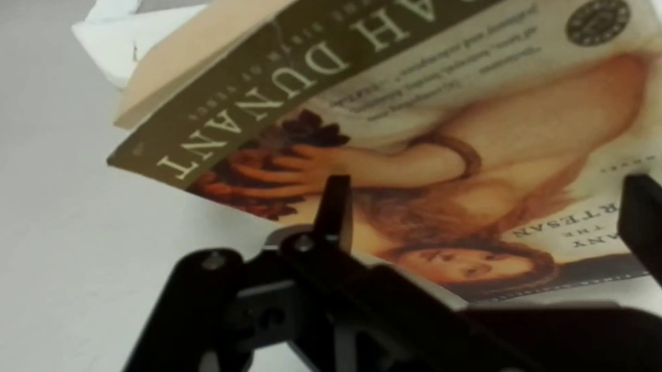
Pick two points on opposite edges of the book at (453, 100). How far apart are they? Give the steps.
True size ≈ 13.4 cm
Edges: (219, 202), (655, 14)
Apparent size = √((655 - 219)² + (202 - 14)²) = 475 px
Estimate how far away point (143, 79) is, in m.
0.136
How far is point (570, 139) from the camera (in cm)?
14.0
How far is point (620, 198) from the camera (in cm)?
16.5
